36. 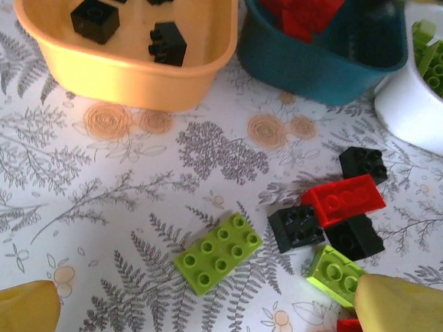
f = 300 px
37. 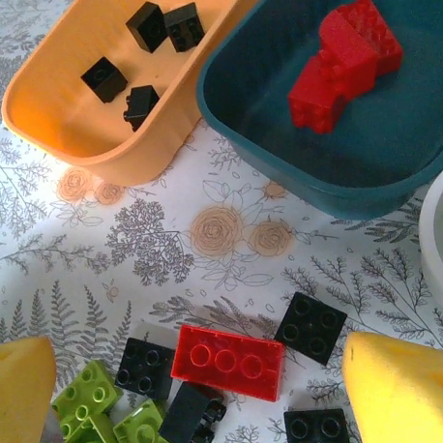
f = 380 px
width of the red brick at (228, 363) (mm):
32
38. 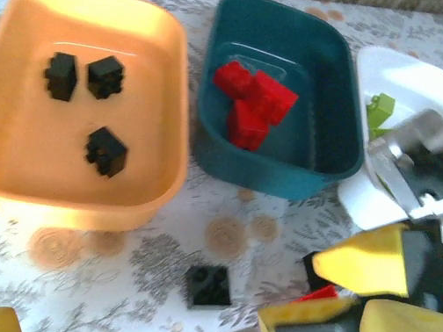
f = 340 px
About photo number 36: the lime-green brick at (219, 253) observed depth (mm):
215
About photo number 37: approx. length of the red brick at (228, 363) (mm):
66
